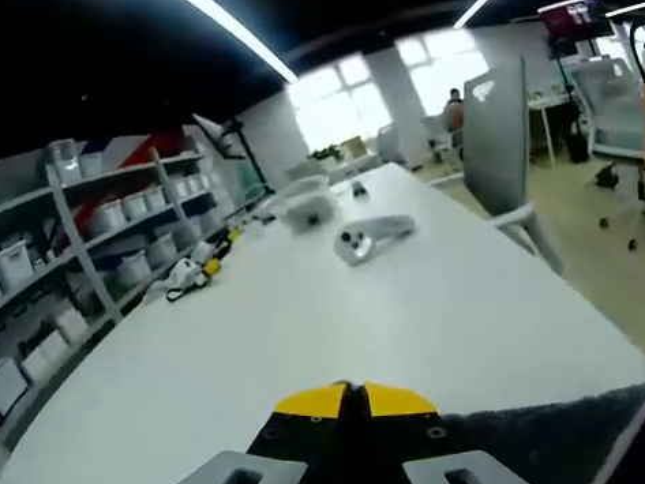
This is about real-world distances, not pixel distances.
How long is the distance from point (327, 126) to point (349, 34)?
1815 millimetres

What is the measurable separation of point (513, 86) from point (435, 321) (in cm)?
57.4

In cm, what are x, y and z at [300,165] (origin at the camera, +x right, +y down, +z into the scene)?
(-21.3, -72.1, 267.1)

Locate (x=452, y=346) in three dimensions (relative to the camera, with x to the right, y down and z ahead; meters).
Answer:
(0.099, 0.081, 0.197)

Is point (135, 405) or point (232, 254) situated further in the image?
point (232, 254)

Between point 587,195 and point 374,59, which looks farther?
point 374,59

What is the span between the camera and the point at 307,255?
1.925 ft

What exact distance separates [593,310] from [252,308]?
17.58 inches

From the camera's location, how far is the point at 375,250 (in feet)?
1.484

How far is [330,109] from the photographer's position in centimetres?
509.2

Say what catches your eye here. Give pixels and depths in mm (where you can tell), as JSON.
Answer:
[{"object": "grey partition", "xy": [497, 135], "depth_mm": 600}, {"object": "towel", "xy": [562, 456]}, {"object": "long white table", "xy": [317, 326], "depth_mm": 320}]

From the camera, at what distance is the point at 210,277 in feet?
2.666

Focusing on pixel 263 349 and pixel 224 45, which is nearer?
pixel 263 349

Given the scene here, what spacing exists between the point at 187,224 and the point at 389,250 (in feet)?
10.686

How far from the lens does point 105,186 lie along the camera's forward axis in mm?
2343

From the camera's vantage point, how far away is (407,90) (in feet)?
15.912

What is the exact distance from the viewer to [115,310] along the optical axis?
1.805 m

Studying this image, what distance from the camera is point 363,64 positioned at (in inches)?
188.91
